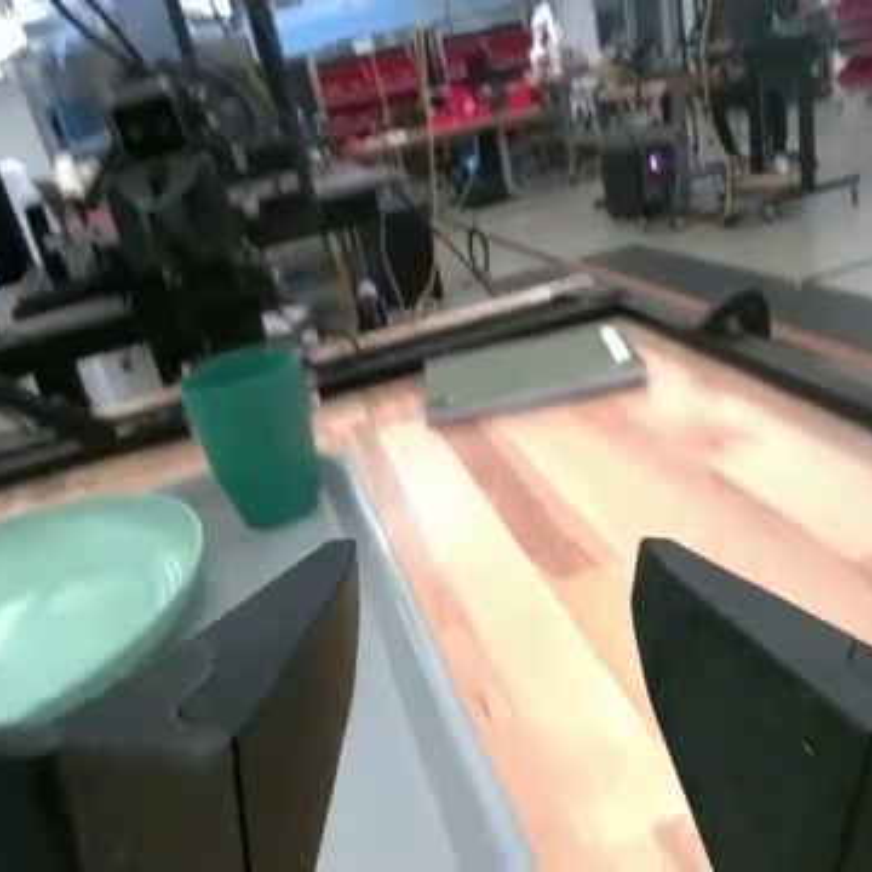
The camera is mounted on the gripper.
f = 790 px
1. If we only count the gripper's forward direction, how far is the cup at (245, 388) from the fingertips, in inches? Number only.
14.3
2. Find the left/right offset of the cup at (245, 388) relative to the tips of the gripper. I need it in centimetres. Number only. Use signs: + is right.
-12.0
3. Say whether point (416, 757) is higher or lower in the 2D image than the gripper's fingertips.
lower
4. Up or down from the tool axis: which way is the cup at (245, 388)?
down
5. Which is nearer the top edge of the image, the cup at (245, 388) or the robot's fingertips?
the cup at (245, 388)
